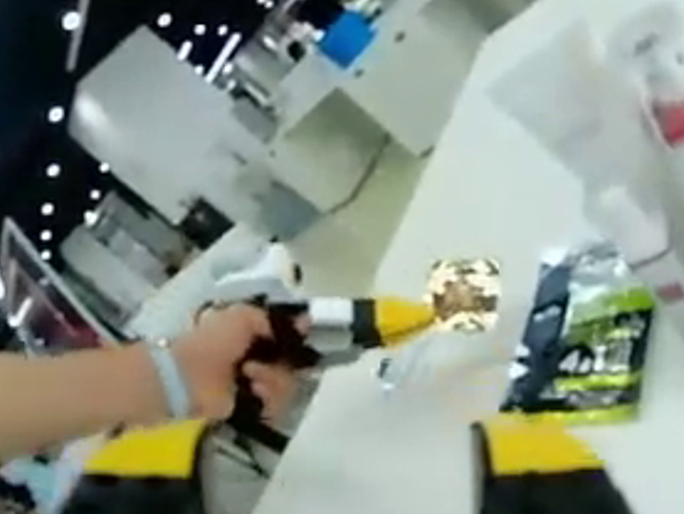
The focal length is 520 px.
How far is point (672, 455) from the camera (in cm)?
20.1
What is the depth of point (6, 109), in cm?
361.5
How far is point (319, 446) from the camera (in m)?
0.496
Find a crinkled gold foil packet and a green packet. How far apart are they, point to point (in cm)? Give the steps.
Crinkled gold foil packet: at (465, 287), depth ≈ 39.3 cm
Green packet: at (579, 362), depth ≈ 30.5 cm
Offset in the image plane ≈ 7.2 cm
Depth offset = 39.3 - 30.5 = 8.8 cm
Total distance = sqrt(offset in the image plane^2 + depth offset^2) = sqrt(7.2^2 + 8.8^2) = 11.4 cm
